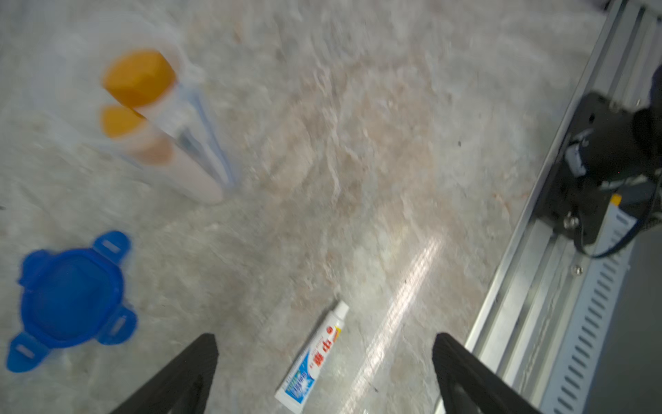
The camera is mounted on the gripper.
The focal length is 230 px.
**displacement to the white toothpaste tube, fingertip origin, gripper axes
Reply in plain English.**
The arm brings its fingertips to the white toothpaste tube by translating the gripper 10 millimeters to the left, 124 millimeters down and 75 millimeters forward.

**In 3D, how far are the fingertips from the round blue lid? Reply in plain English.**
From the end effector fingertips to the round blue lid it is 279 millimeters.

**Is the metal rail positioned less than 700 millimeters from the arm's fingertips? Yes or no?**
yes

